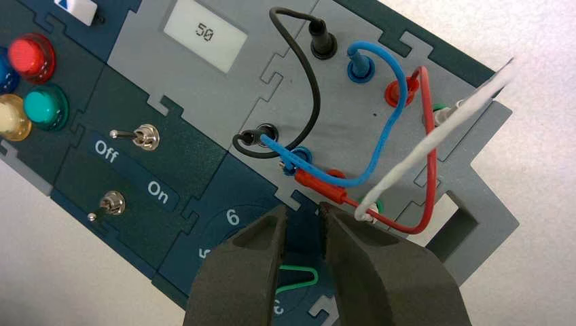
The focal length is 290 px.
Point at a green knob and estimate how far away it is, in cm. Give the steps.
Position in the image: (47, 109)
Endpoints: (46, 85), (46, 130)
Apparent span = 130 - 85 = 45 px
Actual span: about 3.1 cm
Depth = focal length * actual span / apparent span = 290 * 3.1 / 45 = 20.0 cm
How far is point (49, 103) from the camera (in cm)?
19.8
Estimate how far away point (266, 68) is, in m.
0.166
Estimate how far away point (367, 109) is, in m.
0.156
